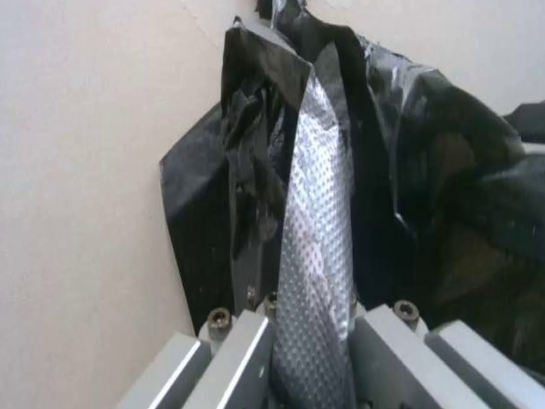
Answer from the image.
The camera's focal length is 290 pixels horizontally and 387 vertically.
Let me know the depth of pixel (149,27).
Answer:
around 0.218 metres
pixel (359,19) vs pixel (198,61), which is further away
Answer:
pixel (359,19)
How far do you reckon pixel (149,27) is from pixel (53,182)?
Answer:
around 0.108 metres
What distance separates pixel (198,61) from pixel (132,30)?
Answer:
around 0.050 metres
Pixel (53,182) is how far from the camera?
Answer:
around 0.199 metres
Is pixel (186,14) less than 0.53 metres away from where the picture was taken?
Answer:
yes
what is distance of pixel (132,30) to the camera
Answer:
around 0.214 metres
